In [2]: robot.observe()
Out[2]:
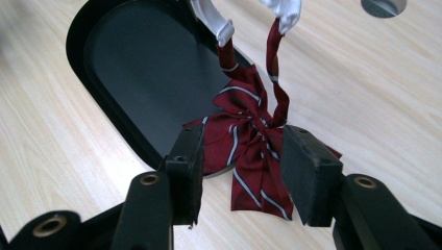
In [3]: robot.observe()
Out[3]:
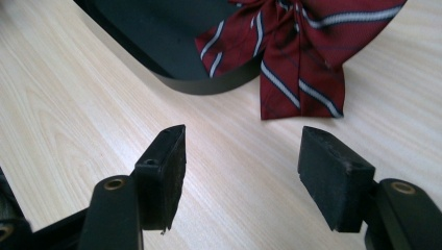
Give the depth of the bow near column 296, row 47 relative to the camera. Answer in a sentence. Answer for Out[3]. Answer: The bow near column 296, row 47 lies at roughly 6.2 in from the camera.
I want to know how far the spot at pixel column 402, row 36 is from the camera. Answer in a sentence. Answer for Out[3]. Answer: The camera sees the spot at pixel column 402, row 36 at a depth of 7.0 in.
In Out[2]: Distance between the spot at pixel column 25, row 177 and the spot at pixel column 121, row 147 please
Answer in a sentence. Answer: Measured point to point, the spot at pixel column 25, row 177 and the spot at pixel column 121, row 147 are 5.2 in apart.
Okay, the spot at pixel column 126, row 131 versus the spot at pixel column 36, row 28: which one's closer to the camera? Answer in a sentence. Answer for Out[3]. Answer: Of the spot at pixel column 126, row 131 and the spot at pixel column 36, row 28, the lower depth value goes to the spot at pixel column 126, row 131.
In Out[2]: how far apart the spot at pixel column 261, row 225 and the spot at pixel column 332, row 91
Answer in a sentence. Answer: The 3D distance between the spot at pixel column 261, row 225 and the spot at pixel column 332, row 91 comes to 6.4 in.
